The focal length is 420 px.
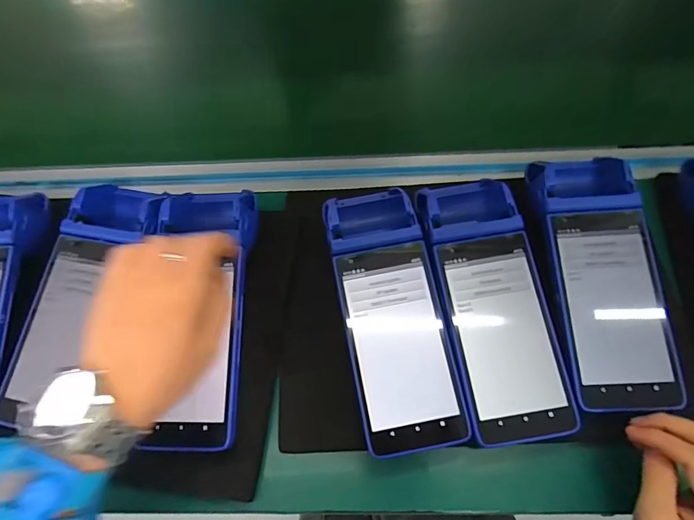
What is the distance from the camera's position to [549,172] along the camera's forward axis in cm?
36.8

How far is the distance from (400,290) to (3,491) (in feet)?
0.89

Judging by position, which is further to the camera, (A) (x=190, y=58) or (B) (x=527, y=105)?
(A) (x=190, y=58)

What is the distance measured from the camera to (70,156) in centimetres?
86.1

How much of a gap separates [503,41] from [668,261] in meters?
0.56

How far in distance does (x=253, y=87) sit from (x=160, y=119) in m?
0.22

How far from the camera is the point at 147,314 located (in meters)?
0.24

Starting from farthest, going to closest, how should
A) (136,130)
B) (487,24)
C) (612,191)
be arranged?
(136,130)
(487,24)
(612,191)

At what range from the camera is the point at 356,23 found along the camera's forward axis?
0.93 meters

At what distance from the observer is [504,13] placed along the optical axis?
0.81 m

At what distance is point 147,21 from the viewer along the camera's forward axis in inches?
35.17

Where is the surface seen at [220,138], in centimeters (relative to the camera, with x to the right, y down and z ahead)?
(-28.9, -27.9, 96.4)

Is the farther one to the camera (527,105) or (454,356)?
(527,105)

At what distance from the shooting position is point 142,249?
27.3 centimetres

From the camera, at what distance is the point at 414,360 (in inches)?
13.24

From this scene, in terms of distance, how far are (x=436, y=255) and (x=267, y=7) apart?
83.2cm

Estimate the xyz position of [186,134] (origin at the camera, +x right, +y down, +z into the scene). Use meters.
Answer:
(-0.364, -0.286, 0.958)

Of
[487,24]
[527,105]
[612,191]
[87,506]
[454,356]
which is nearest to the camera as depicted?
[87,506]

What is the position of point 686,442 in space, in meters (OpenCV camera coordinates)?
(0.220, 0.118, 0.273)

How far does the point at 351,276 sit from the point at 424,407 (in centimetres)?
11.9

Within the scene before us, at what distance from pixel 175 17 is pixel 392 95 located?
49.8cm

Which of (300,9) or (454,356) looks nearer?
(454,356)

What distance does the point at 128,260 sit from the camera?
0.877 feet
